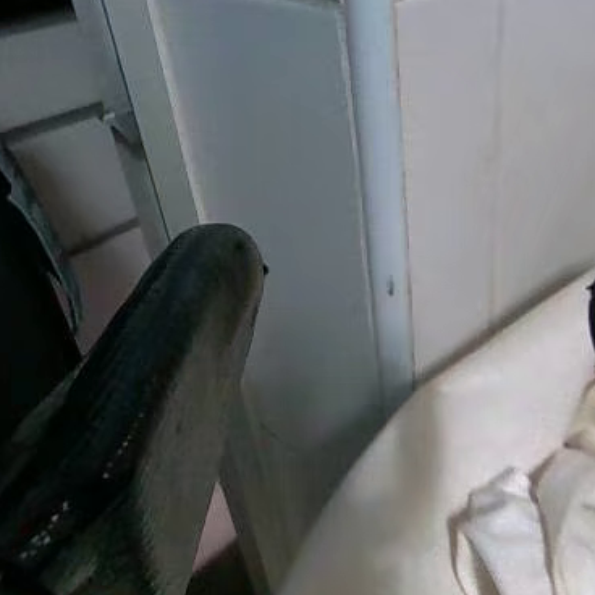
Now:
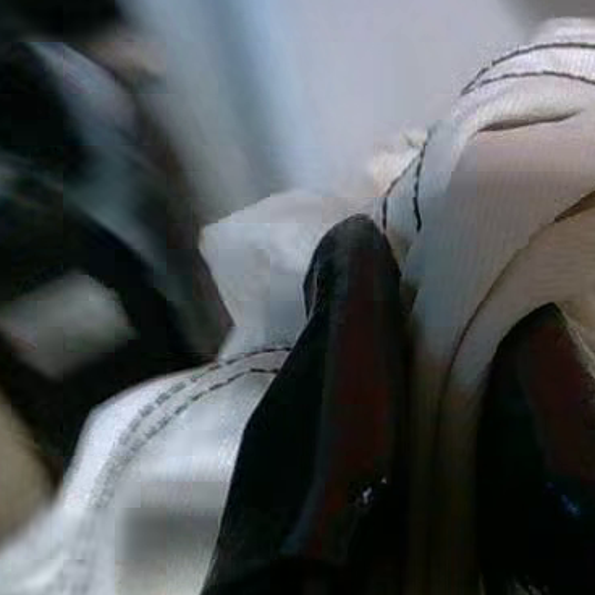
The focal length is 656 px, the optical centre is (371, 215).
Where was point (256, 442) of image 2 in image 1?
on the gripper
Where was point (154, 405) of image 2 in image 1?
moved
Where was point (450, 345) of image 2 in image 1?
moved
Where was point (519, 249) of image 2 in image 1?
moved
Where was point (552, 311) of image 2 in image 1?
on the gripper
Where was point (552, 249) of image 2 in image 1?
moved
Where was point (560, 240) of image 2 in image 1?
moved
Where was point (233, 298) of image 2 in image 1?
moved
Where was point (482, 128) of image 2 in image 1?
moved
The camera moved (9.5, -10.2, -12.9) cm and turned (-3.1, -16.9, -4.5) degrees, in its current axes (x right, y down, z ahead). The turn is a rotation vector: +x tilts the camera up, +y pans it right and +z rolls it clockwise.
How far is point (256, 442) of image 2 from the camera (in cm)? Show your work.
Match in image 1: it moves with the camera, so can't triangulate
Depth ~ 6.2 cm
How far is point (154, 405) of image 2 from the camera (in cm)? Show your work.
Match in image 1: it moved, so can't triangulate
Depth ~ 11.0 cm
